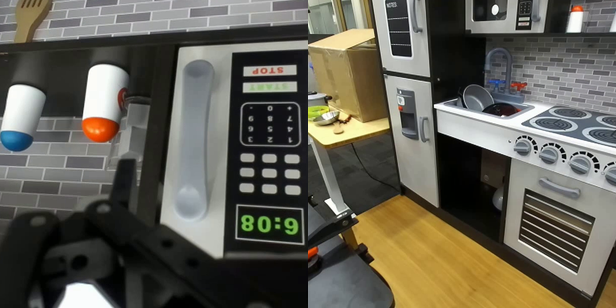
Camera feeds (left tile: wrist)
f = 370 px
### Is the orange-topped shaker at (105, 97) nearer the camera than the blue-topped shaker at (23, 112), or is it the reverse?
The orange-topped shaker, I think.

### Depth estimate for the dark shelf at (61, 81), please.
It's roughly 32.4 cm from the lens.

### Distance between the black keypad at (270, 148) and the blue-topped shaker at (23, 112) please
Around 22.2 cm, point to point.

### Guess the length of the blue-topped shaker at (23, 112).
About 6.0 cm.

